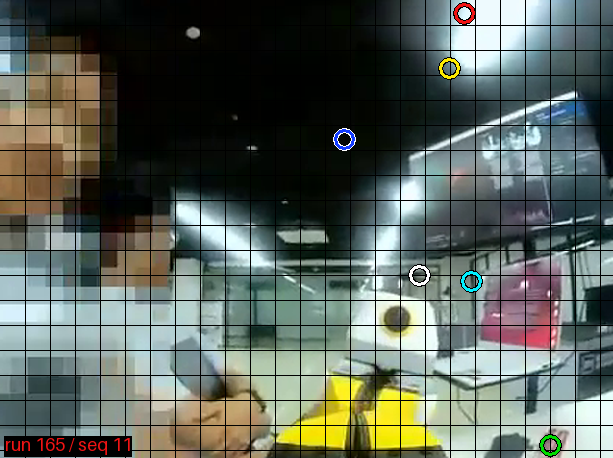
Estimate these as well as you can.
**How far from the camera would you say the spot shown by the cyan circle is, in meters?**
4.83 m

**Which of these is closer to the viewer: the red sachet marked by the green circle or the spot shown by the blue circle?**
the red sachet marked by the green circle

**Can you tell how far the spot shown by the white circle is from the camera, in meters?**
5.13 m

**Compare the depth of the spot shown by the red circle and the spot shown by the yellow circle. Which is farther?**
the spot shown by the yellow circle

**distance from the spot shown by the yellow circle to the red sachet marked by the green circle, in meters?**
2.27 m

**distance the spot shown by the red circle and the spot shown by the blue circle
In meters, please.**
1.69 m

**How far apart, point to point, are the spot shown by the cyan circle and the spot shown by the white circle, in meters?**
0.97 m

